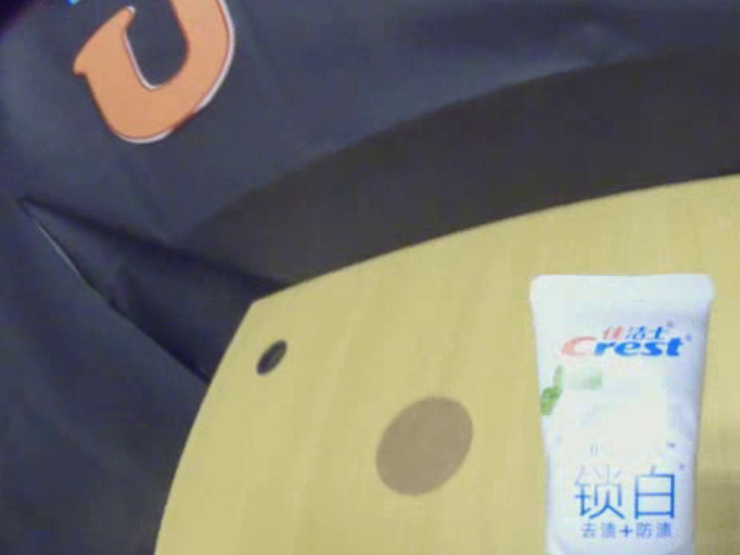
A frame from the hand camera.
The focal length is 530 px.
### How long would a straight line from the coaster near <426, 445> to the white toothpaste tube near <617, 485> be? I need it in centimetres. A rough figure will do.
~34 cm

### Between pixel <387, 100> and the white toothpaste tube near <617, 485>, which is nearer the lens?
The white toothpaste tube near <617, 485> is closest.

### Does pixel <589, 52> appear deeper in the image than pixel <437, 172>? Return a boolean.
False

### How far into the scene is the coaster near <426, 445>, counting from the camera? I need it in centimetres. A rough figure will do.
About 42 cm from the camera.

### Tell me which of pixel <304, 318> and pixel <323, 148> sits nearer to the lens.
Looks like pixel <323, 148>.

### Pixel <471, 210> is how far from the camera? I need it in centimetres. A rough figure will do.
It's roughly 65 cm from the lens.

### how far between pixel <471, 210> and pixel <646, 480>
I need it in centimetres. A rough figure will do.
They're about 58 cm apart.

